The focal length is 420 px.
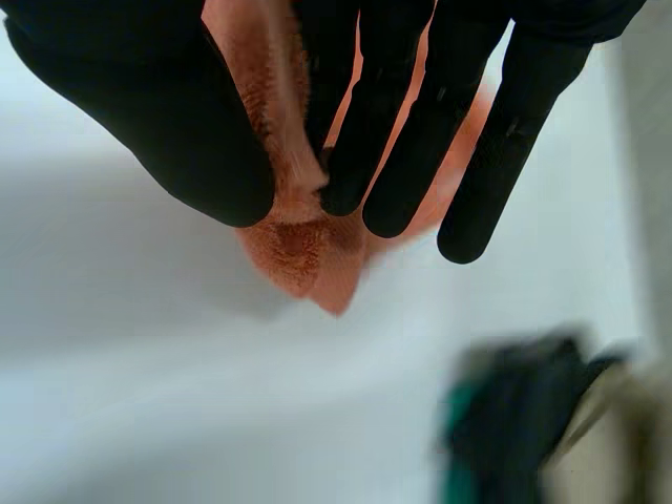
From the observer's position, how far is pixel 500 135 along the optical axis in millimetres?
117

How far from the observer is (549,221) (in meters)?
0.403

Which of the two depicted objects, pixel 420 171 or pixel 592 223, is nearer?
pixel 420 171

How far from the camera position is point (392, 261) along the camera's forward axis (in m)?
0.292

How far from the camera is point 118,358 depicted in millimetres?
201

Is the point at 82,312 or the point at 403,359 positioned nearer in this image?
the point at 82,312

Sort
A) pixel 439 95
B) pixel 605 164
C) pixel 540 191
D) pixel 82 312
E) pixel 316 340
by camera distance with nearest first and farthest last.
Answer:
1. pixel 439 95
2. pixel 82 312
3. pixel 316 340
4. pixel 540 191
5. pixel 605 164

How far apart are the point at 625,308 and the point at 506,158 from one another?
46.1 cm

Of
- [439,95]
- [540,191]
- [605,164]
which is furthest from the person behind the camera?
[605,164]

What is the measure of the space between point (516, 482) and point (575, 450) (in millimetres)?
40

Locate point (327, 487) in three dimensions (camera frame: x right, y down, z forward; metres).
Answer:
(-0.003, 0.147, 0.252)

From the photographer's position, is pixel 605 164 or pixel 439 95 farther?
pixel 605 164

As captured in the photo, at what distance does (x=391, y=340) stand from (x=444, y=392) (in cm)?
6.5

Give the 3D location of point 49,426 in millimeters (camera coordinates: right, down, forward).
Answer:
(-129, 81, 187)

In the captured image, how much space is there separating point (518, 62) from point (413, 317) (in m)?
0.215

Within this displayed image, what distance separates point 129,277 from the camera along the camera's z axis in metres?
0.208

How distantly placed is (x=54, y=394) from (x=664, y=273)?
66.7cm

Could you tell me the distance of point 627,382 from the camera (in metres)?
0.292

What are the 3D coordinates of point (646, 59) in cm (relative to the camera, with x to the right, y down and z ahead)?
(41.3, -24.9, 54.0)

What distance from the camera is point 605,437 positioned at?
24.7 centimetres

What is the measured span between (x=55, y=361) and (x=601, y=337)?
485mm

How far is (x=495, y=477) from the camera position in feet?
0.878

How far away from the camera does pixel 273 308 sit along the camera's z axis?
24.4 centimetres
